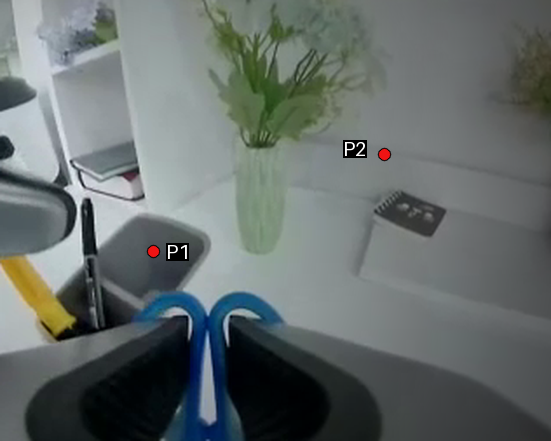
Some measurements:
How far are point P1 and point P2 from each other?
36.9 cm
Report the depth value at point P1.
21.2 cm
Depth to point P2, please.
41.5 cm
